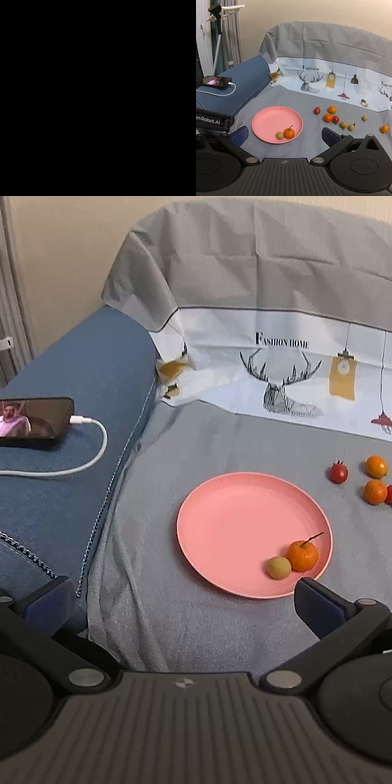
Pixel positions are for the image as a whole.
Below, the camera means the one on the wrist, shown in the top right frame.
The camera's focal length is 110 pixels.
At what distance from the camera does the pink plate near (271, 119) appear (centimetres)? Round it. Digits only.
47

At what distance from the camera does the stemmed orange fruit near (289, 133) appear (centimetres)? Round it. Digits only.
38

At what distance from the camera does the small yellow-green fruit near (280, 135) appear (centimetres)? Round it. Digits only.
38

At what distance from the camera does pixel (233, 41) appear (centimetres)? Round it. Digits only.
89

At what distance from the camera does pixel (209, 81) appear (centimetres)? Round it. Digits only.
38

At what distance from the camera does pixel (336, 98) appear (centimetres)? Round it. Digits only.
63

